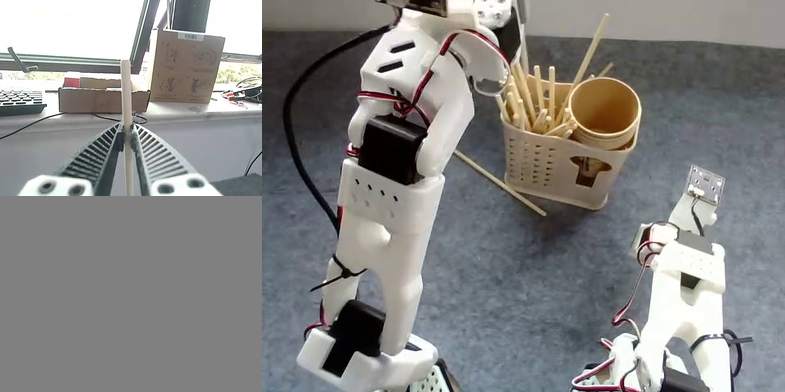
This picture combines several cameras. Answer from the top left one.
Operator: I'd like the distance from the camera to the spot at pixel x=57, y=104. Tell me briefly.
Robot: The camera is separated from the spot at pixel x=57, y=104 by 40.9 cm.
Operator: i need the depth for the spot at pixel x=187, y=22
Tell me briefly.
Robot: The camera sees the spot at pixel x=187, y=22 at a depth of 58.3 cm.
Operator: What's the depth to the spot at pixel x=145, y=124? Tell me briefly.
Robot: Measured from the camera, the spot at pixel x=145, y=124 is 43.9 cm away.
